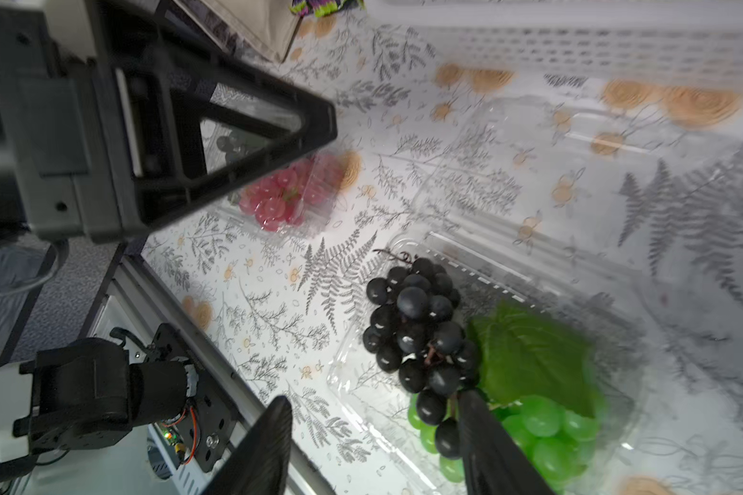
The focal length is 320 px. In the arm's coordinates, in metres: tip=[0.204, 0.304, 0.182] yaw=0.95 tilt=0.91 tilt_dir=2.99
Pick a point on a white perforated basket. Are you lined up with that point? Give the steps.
White perforated basket: pixel (677, 27)
Spot straight below the gripper: (467, 380)
Gap right in the image ≈ 0.114 m
Gap up in the image ≈ 0.143 m
Image right, in the arm's axes = (cos(yaw), sin(yaw)) = (cos(0.95), sin(0.95)) = (0.582, 0.813)
Image up, in the arm's axes = (-sin(yaw), cos(yaw)) = (-0.813, 0.582)
Move = gap right × image right + gap up × image up = 0.114 × (0.582, 0.813) + 0.143 × (-0.813, 0.582) = (-0.050, 0.176) m
Target = tip + move = (0.204, 0.304) + (-0.050, 0.176) = (0.154, 0.480) m
Length of the move = √((-0.050)² + 0.176²) = 0.183 m
Lined up (within 0.02 m)? 0.183 ≥ 0.02, so no
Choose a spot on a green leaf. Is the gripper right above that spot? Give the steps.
Green leaf: pixel (534, 353)
Spot straight below the gripper: (467, 380)
Gap right in the image ≈ 0.035 m
Gap up in the image ≈ 0.014 m
Image right, in the arm's axes = (cos(yaw), sin(yaw)) = (cos(0.95), sin(0.95)) = (0.582, 0.813)
Image up, in the arm's axes = (-sin(yaw), cos(yaw)) = (-0.813, 0.582)
Move = gap right × image right + gap up × image up = 0.035 × (0.582, 0.813) + 0.014 × (-0.813, 0.582) = (0.009, 0.037) m
Target = tip + move = (0.204, 0.304) + (0.009, 0.037) = (0.213, 0.341) m
Length of the move = √(0.009² + 0.037²) = 0.038 m
Lined up (within 0.02 m)? 0.038 ≥ 0.02, so no
